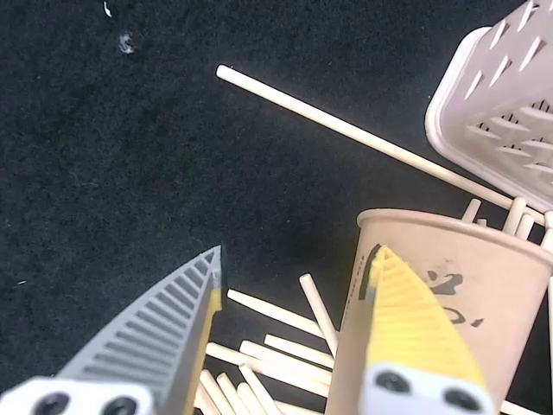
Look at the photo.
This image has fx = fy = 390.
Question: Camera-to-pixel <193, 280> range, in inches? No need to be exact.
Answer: 4

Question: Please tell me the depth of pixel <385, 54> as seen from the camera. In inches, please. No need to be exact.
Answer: 8

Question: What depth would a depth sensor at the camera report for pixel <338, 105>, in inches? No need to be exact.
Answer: 7

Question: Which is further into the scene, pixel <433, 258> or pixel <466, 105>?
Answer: pixel <466, 105>

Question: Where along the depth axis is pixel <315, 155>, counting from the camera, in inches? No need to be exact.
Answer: 7

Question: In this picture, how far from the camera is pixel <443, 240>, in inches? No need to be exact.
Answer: 5

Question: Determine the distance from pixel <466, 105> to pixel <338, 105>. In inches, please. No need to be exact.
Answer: 2

